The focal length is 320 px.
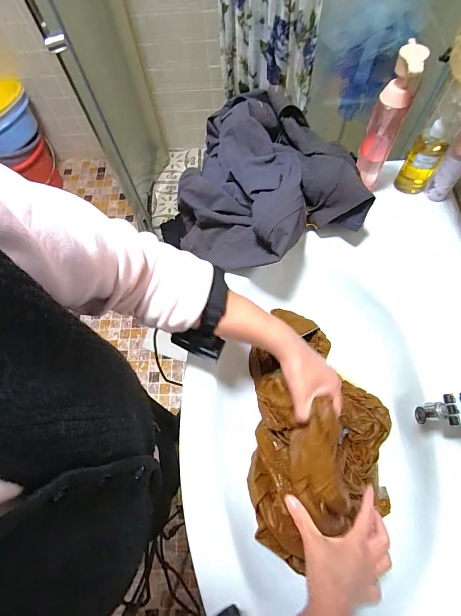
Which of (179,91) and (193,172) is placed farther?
(179,91)

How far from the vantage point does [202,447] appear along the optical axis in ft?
1.68

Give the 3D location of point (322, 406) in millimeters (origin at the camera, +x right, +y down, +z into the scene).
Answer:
(118, 126, 418)

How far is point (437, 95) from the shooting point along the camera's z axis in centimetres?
67.8

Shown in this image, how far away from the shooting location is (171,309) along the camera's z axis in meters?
0.37

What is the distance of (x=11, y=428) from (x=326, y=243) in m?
0.58

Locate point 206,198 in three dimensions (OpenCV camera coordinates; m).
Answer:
(-0.047, -0.214, 0.634)

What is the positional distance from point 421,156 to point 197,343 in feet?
1.74

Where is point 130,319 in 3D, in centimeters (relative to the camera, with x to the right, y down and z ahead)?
(-46.8, 5.3, 151.9)

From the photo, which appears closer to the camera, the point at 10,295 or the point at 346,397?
the point at 10,295

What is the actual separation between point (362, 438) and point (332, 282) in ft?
0.96

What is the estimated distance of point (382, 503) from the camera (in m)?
0.56

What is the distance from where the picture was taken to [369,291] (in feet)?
2.05

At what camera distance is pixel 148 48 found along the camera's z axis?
156.2 cm

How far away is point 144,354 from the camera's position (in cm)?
148.6

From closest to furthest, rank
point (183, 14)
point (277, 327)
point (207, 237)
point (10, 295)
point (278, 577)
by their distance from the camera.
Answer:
point (10, 295) → point (277, 327) → point (278, 577) → point (207, 237) → point (183, 14)

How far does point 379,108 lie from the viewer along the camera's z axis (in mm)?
544

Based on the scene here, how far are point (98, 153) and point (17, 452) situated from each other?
227.5 cm

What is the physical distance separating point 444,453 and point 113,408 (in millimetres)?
484

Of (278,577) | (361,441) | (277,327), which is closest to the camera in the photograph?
(277,327)

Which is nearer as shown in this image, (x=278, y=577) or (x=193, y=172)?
(x=278, y=577)

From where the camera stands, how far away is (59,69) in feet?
5.15

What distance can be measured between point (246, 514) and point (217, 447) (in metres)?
0.10
